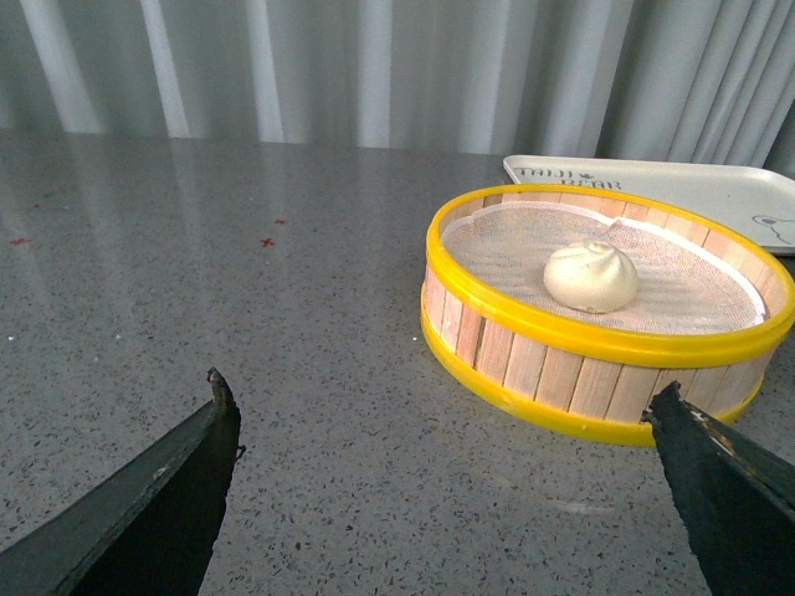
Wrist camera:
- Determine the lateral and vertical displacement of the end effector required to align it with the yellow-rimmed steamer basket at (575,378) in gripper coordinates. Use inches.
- Right 3.1 in; down 3.3 in.
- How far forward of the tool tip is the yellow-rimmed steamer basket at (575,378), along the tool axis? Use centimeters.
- Approximately 11.5 cm.
